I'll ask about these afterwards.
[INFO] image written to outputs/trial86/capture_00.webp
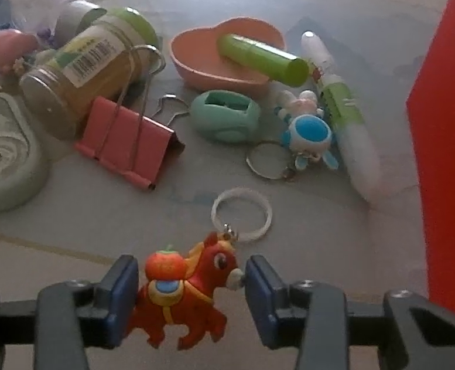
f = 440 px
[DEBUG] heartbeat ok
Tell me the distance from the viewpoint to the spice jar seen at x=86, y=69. ~212 mm
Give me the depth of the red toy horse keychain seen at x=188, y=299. ~131 mm
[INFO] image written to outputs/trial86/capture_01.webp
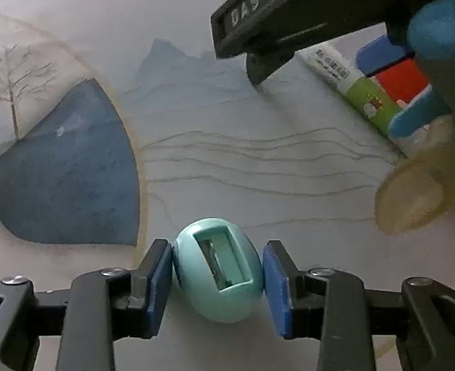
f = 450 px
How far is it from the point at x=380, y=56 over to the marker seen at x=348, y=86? ~76 mm
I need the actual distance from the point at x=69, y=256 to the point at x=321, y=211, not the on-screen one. ~112 mm
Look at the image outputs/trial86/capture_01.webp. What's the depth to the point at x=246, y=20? ~159 mm
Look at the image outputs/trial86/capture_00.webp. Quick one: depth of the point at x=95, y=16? ~248 mm
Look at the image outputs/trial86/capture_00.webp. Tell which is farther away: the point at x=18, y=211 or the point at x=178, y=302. the point at x=18, y=211
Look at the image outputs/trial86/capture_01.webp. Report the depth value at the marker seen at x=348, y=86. ~255 mm
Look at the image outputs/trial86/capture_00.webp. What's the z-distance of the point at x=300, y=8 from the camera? ~329 mm
